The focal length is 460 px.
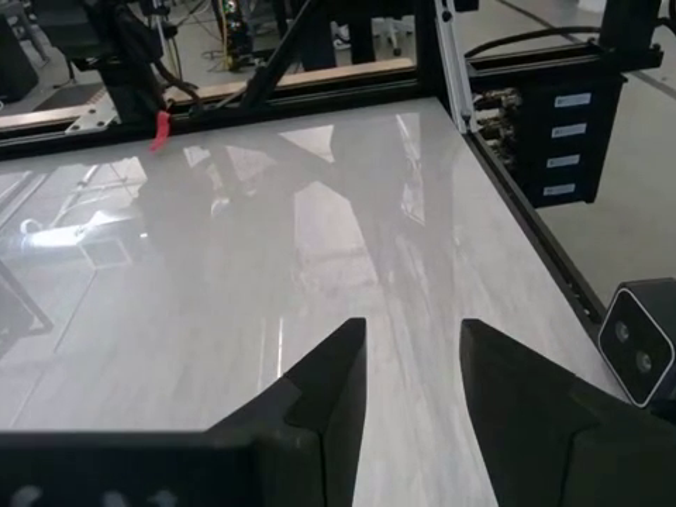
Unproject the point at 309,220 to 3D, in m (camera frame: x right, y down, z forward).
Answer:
(-0.023, -0.028, 0.384)

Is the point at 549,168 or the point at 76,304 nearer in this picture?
the point at 76,304

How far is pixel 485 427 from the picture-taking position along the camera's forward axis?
8.6 cm

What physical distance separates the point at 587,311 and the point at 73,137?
23.12 inches

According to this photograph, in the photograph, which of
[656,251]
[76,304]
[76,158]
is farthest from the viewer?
[656,251]

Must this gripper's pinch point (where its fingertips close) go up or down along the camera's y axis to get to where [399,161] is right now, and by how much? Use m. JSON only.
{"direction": "up", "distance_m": 0.110}

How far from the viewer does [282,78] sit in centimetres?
57.3

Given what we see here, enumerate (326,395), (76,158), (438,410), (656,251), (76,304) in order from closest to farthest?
(326,395), (438,410), (76,304), (76,158), (656,251)

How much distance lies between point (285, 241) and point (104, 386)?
6.21 inches

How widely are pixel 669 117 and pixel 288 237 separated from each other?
8.364 feet

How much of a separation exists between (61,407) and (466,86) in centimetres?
45.1

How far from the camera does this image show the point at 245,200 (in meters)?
0.425

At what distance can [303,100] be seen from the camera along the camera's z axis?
0.561 meters

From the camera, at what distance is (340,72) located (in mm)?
625

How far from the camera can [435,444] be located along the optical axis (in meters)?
0.207

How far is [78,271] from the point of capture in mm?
374

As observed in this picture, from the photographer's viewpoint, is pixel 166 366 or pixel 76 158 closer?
pixel 166 366

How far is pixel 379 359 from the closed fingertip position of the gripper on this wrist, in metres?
0.154

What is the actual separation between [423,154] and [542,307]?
225 mm

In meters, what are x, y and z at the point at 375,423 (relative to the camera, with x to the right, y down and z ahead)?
(0.019, 0.085, 0.226)

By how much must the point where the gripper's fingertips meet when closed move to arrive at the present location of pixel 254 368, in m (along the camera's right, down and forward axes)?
(-0.066, 0.045, 0.155)

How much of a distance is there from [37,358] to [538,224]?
352 mm

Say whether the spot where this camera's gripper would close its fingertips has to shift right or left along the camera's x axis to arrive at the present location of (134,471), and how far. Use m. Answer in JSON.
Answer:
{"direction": "left", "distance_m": 0.035}

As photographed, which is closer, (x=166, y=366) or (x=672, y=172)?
(x=166, y=366)

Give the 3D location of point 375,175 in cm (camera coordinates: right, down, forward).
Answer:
(3.6, -7.3, 42.6)

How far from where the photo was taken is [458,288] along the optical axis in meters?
0.292

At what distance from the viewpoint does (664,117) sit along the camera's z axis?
2156 millimetres
